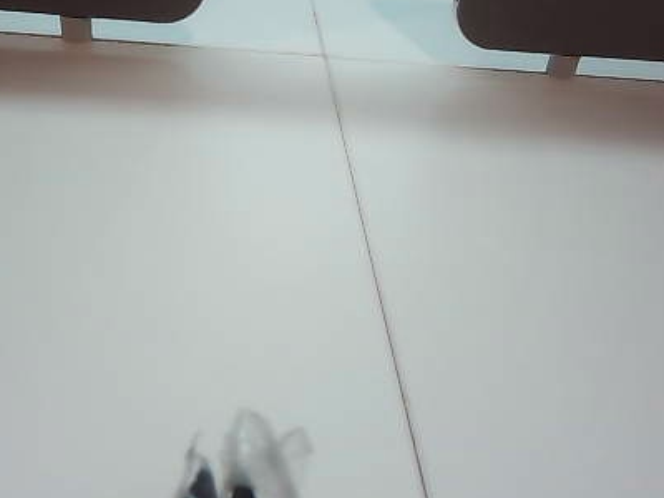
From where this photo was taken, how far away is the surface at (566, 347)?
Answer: ~35.4 centimetres.
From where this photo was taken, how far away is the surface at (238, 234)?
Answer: ~39.4 centimetres.
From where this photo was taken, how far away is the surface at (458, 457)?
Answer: ~29.4 centimetres.
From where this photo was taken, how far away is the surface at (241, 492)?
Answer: ~26.9 centimetres.
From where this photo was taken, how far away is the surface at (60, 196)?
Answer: ~40.4 centimetres.
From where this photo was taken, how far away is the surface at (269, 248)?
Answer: ~38.8 centimetres.
